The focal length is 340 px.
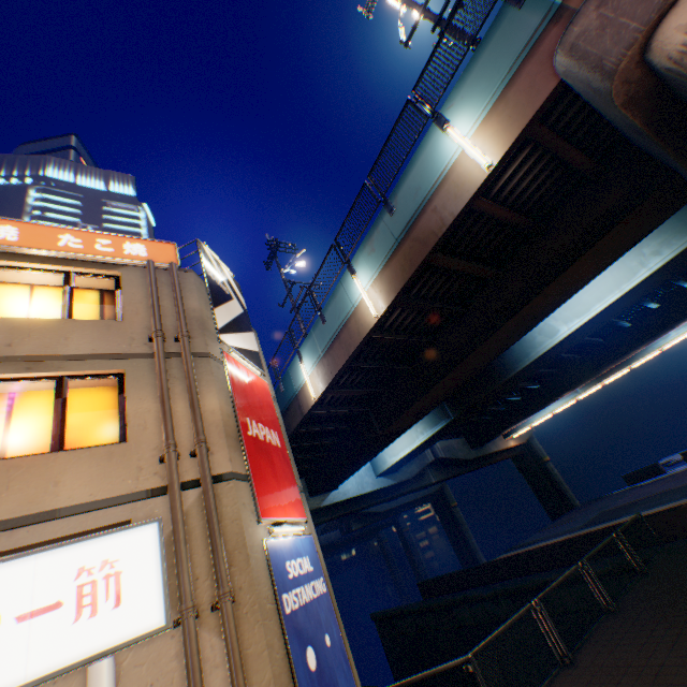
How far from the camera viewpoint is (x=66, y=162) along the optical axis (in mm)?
51625

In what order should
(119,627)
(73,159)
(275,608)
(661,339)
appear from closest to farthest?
(119,627), (275,608), (661,339), (73,159)

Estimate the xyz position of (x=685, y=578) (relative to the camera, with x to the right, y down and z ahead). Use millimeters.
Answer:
(8763, 6012, 8805)

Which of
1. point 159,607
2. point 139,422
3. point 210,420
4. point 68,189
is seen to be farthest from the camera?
point 68,189

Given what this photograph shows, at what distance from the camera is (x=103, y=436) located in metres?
6.76

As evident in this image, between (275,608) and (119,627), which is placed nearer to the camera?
(119,627)

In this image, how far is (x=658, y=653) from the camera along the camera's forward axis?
6383 millimetres

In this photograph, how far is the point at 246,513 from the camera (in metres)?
6.63

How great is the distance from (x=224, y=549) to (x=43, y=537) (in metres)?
2.63

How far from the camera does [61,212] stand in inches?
1783

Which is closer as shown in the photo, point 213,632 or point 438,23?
point 213,632

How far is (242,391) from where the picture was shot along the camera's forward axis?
29.5 feet

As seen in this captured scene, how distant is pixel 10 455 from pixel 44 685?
3.51 meters

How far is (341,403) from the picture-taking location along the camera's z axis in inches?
635

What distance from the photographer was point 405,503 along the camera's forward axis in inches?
1711

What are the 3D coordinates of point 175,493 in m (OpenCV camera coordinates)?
(-2.86, 2.55, 5.86)

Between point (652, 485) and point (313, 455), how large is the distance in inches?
982

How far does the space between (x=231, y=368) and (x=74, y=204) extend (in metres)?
54.7

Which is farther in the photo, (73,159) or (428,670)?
(73,159)

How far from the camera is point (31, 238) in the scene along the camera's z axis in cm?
800

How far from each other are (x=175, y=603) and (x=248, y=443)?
3.18 metres

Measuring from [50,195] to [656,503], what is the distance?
68.8m

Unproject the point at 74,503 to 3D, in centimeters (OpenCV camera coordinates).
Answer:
(-428, 255, 546)
